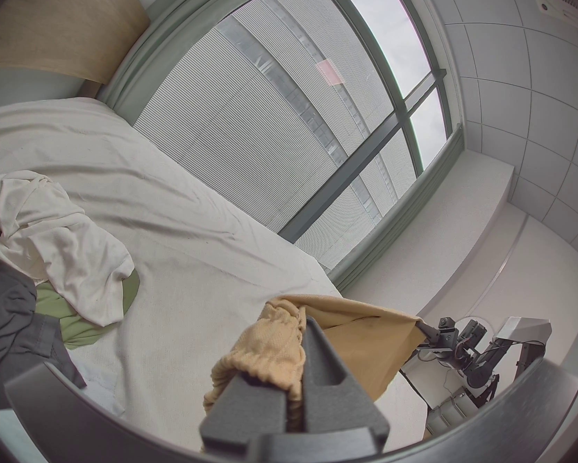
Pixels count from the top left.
Question: Estimate the camera's range to the surface at (224, 260). Roughly is fine.
Answer: Approximately 53 centimetres

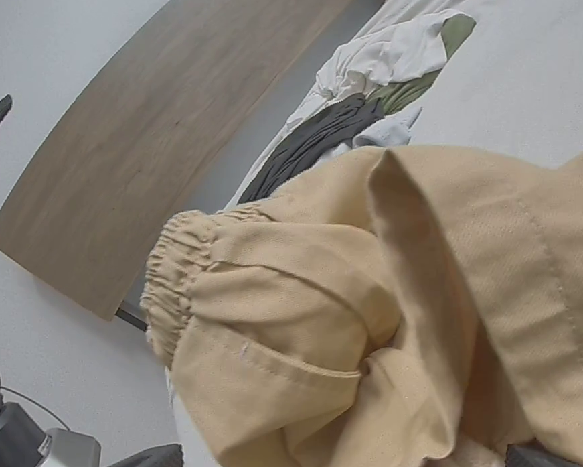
Question: Estimate the camera's range to the surface at (181, 366). Roughly is fine.
Answer: Approximately 14 centimetres

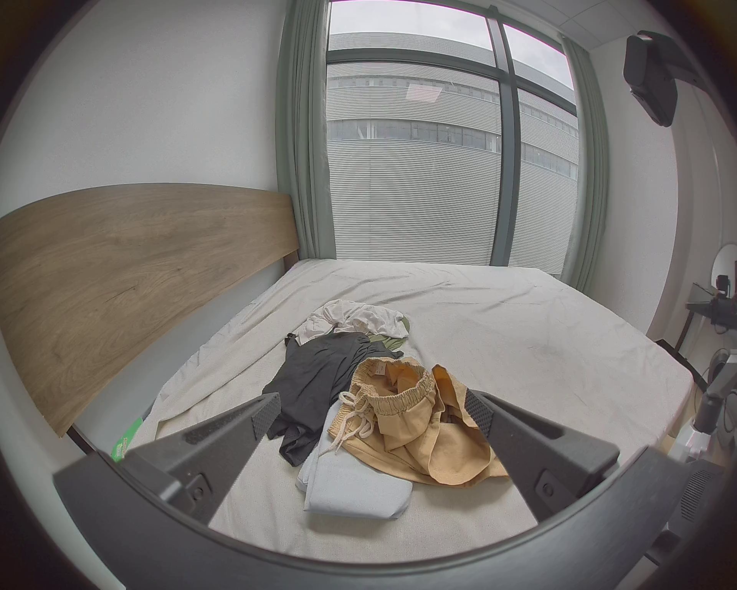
Question: Estimate the camera's range to the surface at (441, 117). Roughly is fine.
Answer: Approximately 111 centimetres

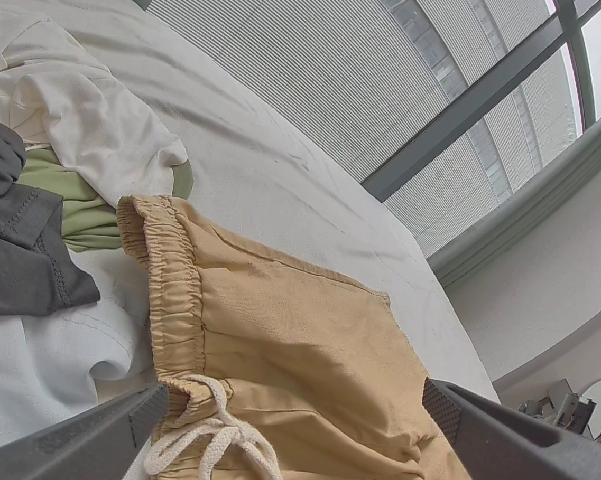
Question: Estimate the camera's range to the surface at (327, 112). Roughly is fine.
Answer: Approximately 118 centimetres

